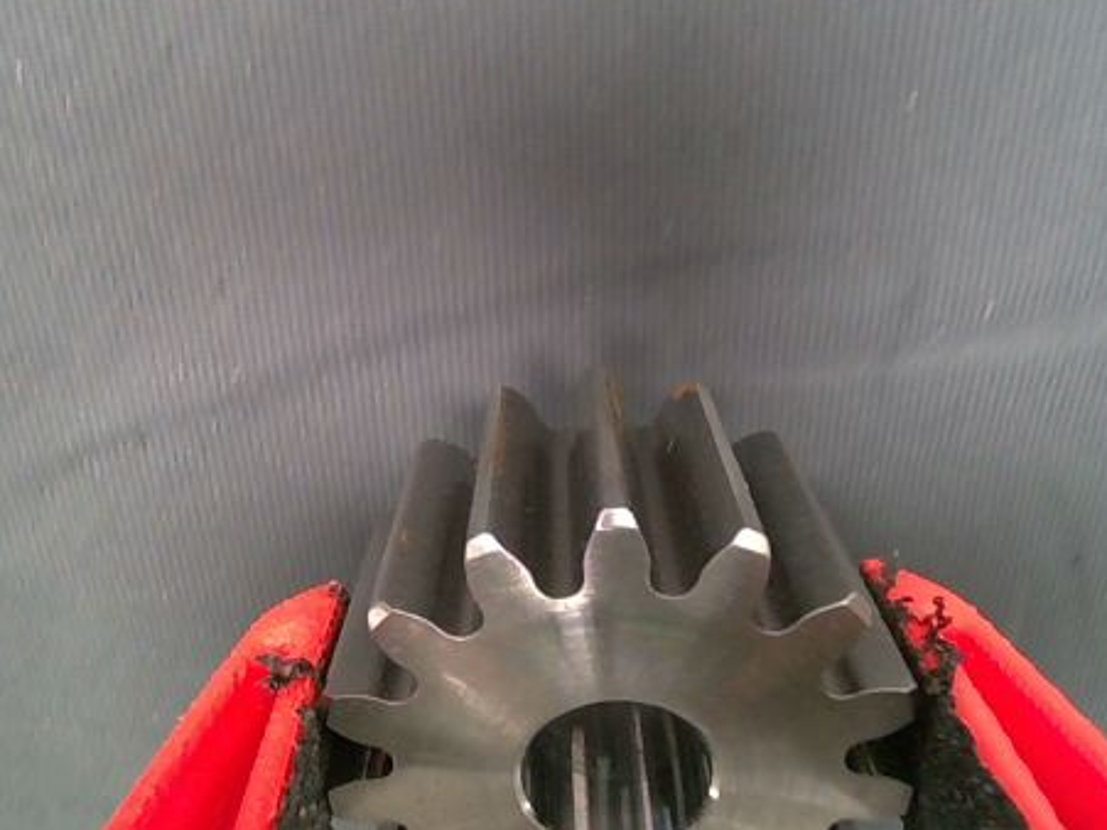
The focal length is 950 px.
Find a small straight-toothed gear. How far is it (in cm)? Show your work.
Location: (595, 607)
Edges: (335, 664), (904, 664)
Apparent size = 904 − 335 = 569 px
Physical size ≈ 4.6 cm
Depth = focal length × physical size ÷ apparent size = 950 × 4.6 ÷ 569 = 7.7 cm
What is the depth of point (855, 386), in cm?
12.5
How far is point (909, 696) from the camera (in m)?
0.074
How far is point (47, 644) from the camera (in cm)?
13.8
